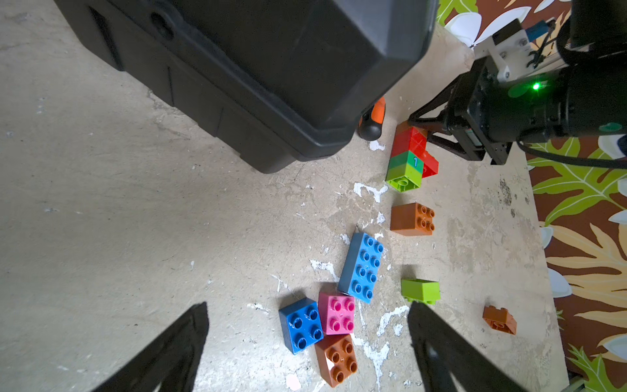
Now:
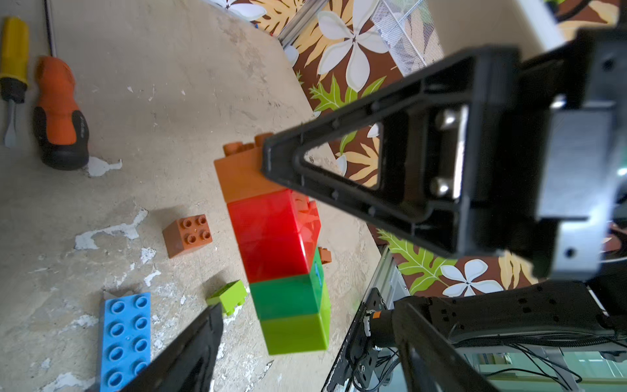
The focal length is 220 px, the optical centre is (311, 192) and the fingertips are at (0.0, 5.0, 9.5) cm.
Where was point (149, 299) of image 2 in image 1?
[381, 249]
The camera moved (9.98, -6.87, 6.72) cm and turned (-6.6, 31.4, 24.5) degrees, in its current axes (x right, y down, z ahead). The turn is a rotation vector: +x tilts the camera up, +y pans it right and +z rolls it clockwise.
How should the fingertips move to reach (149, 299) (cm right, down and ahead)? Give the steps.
Match in image 1: (381, 249)
Lens distortion: small
Without the rotation = (381, 249) rotated by (6.6, -31.4, -24.5) degrees = (272, 214)
Shift in x = 272 - 149 = 123 px
Pixels from centre = 272 - 311 = -39 px
Depth = (focal length * move right - pixels from centre * move ahead) / shift = (220 * 9.98 - (-39) * 6.72) / 123 = (2195.6 - (-262.08)) / 123 = 2457.68 / 123 = 20.0 cm
Right of the camera ≈ -14.7 cm
Down from the camera ≈ 9.1 cm
From the fingertips = (right, down, depth) - fingertips = (-14.7, 9.1, 20.0) - (0.0, 5.0, 9.5) = (-14.7, 4.1, 10.5) cm
If I closed now, would that point be between the fingertips? no
